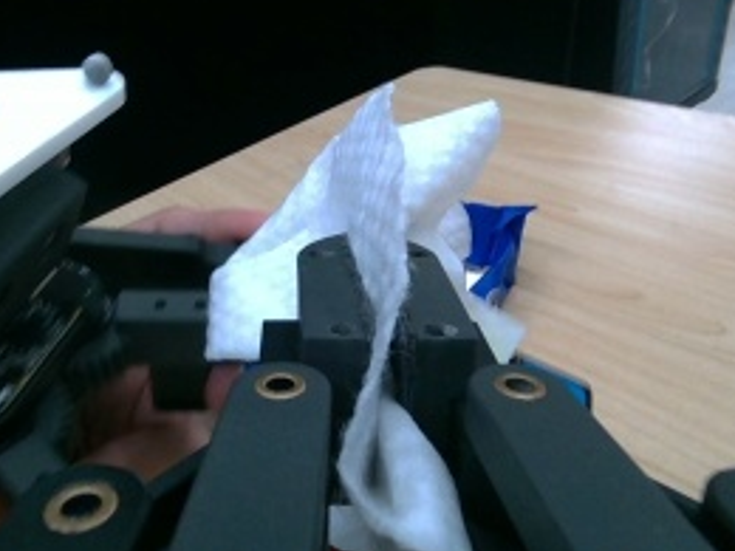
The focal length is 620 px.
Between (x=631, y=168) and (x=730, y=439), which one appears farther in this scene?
(x=631, y=168)

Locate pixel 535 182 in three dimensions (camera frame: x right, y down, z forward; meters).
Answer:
(0.121, -0.069, 0.459)

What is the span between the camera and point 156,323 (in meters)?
0.146

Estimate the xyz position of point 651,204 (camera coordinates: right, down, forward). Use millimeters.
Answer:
(183, -46, 415)

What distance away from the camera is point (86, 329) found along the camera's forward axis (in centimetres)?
14.2

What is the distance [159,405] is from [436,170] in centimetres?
10.1

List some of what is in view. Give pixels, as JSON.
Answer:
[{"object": "white wipe", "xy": [380, 179]}]

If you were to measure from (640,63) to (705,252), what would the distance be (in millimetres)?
1326

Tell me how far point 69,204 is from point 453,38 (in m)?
1.415

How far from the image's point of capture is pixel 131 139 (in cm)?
96.7

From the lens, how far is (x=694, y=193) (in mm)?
419

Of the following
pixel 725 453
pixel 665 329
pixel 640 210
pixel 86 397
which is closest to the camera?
pixel 86 397

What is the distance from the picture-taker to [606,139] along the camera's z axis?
49.7 centimetres

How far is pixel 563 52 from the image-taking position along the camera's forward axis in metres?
1.349

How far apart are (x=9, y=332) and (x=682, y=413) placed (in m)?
0.266

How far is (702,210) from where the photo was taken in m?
0.404

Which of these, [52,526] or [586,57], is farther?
[586,57]

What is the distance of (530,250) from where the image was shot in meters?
0.391
